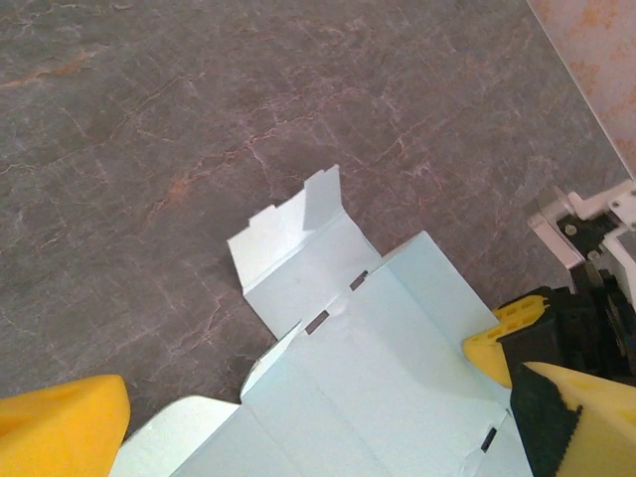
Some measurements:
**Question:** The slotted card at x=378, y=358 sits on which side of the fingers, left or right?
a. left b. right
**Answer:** b.

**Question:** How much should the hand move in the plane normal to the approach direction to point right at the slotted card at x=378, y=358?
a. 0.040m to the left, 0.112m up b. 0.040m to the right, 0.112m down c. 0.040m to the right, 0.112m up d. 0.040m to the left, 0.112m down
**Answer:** b.

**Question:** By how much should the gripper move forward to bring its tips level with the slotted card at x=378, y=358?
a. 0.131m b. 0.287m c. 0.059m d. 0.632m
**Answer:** a.

